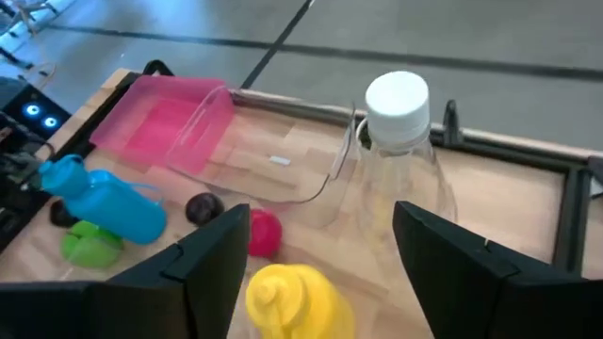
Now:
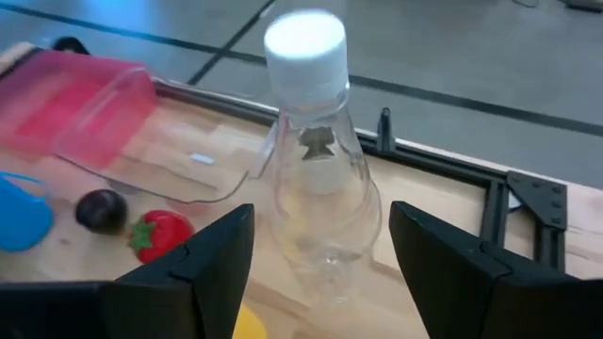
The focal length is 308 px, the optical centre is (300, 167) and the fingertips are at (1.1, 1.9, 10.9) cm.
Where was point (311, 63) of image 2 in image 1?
[404, 117]
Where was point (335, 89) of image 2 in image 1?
[420, 130]
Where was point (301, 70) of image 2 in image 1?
[396, 121]
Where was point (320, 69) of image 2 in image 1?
[410, 120]
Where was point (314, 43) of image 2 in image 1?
[407, 103]
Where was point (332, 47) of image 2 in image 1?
[419, 105]
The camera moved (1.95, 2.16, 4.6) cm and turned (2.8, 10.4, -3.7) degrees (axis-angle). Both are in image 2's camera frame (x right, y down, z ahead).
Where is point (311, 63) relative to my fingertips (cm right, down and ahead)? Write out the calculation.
Match in image 1: (404, 117)
Lens distortion: small
Without the rotation = (404, 117) rotated by (-2.8, -10.4, 3.7) degrees = (347, 139)
Shift in y = 139 - 63 = 76 px
Pixels from centre = 139 - 167 = -28 px
Depth = (focal length * move down - pixels from centre * move ahead) / shift = (308 * 2.16 - (-28) * 4.6) / 76 = (665.28 - (-128.8)) / 76 = 794.08 / 76 = 10.4 cm
Right of the camera = (x - centre x) * depth / focal length = (311 - 300) * 10.4 / 308 = 0.4 cm
Down from the camera = (y - centre y) * depth / focal length = (63 - 167) * 10.4 / 308 = -3.5 cm
Offset = (right, down, depth) - fingertips = (0.4, -3.5, 10.4) - (1.1, 1.9, 10.9) = (-0.7, -5.4, -0.5) cm
If I closed now, would that point be between the fingertips? no
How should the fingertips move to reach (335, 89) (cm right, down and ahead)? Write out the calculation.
Match in image 1: (420, 130)
Lens distortion: small
Without the rotation = (420, 130) rotated by (-2.8, -10.4, 3.7) degrees = (360, 152)
Shift in y = 152 - 89 = 63 px
Pixels from centre = 152 - 167 = -15 px
Depth = (focal length * move down - pixels from centre * move ahead) / shift = (308 * 2.16 - (-15) * 4.6) / 63 = (665.28 - (-69)) / 63 = 734.28 / 63 = 11.7 cm
Right of the camera = (x - centre x) * depth / focal length = (335 - 300) * 11.7 / 308 = 1.3 cm
Down from the camera = (y - centre y) * depth / focal length = (89 - 167) * 11.7 / 308 = -3.0 cm
Offset = (right, down, depth) - fingertips = (1.3, -3.0, 11.7) - (1.1, 1.9, 10.9) = (0.2, -4.9, 0.8) cm
If I closed now, would that point be between the fingertips? no
